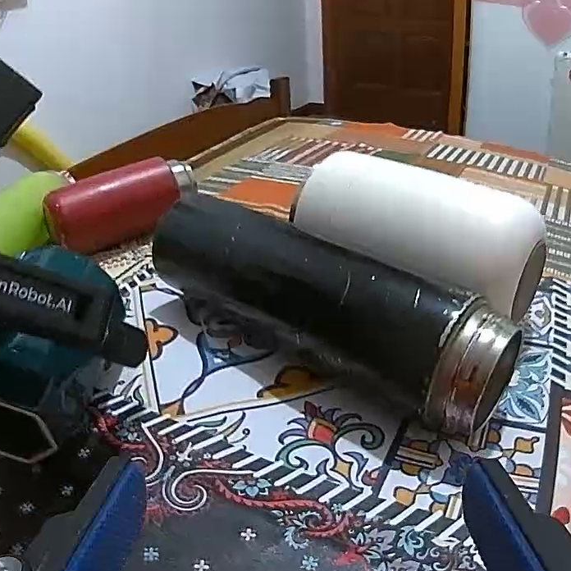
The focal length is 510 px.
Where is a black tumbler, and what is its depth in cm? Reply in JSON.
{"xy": [436, 345], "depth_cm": 19.3}
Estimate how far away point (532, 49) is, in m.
1.645
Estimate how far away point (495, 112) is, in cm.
188.1
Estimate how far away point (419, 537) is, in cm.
18.3
